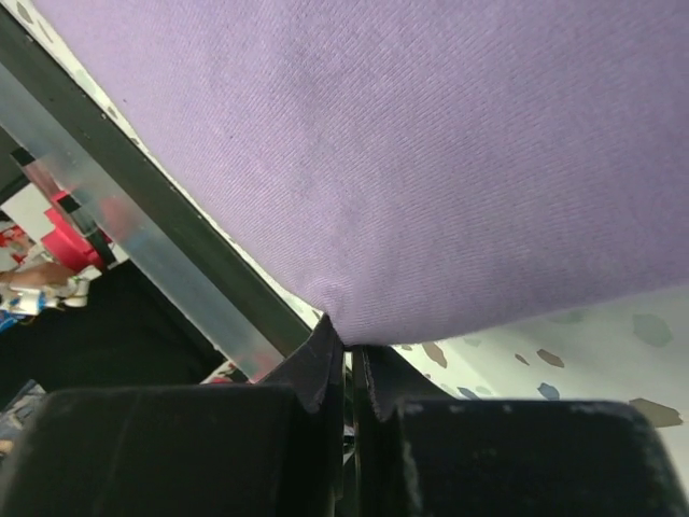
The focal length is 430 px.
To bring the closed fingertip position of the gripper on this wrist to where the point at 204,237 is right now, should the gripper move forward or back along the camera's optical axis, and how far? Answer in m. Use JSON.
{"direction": "forward", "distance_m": 0.160}

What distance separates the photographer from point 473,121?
0.072m

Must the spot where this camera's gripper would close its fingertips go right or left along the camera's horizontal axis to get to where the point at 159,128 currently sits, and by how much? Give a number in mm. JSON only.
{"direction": "left", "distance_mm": 52}

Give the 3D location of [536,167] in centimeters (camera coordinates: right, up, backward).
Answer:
(3.1, 1.7, -7.2)

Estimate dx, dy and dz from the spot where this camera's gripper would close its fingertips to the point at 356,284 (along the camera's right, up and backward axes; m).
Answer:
(0.002, 0.013, 0.039)

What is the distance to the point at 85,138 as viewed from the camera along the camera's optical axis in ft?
1.130

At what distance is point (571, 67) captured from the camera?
6.2cm

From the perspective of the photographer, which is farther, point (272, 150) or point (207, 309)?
point (207, 309)

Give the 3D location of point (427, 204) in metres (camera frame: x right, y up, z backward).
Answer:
(0.015, 0.012, -0.086)

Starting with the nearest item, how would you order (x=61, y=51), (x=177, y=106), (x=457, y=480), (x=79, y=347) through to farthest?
(x=457, y=480), (x=177, y=106), (x=61, y=51), (x=79, y=347)

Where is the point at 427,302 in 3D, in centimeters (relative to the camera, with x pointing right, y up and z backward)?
(1.7, -0.9, -9.9)

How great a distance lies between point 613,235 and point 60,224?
42.65 inches

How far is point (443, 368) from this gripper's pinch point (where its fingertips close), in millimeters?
64

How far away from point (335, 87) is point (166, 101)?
0.171 ft

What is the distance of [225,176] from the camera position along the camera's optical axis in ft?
0.369

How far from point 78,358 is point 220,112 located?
955mm

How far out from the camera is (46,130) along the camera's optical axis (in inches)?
17.51

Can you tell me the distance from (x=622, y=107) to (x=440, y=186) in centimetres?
3.2

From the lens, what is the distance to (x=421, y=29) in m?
0.068

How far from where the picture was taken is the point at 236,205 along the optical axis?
11.8 centimetres

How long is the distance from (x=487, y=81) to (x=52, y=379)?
3.338 ft

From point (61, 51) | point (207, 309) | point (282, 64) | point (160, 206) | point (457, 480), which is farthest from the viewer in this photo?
point (207, 309)

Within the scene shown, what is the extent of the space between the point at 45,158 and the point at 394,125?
69.9 cm

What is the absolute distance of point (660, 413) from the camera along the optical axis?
0.370ft

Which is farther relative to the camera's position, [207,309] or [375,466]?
[207,309]

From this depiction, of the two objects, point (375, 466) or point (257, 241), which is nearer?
point (375, 466)

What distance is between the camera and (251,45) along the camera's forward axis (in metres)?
0.084
